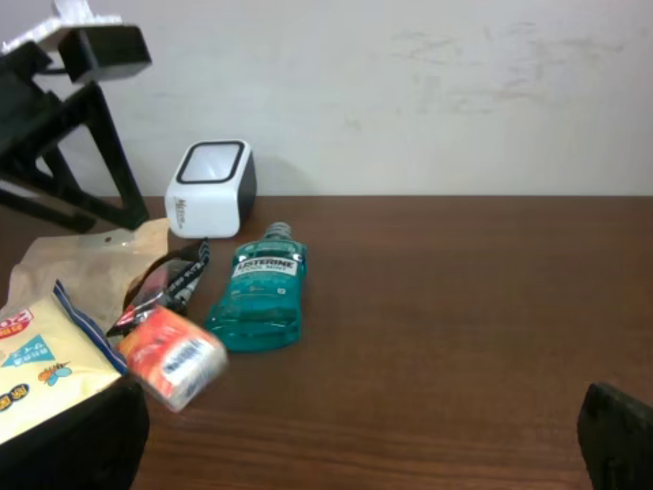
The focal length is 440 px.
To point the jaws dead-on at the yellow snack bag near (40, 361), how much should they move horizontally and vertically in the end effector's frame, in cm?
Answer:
21.1 to the left and 12.0 down
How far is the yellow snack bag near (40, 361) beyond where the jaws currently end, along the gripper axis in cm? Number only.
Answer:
15.7
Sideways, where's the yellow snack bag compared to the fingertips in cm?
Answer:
21.1 to the left
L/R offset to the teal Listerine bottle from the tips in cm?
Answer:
8.4 to the left
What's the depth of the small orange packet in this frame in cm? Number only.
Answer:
32.2
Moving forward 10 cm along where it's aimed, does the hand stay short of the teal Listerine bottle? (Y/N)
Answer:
Y
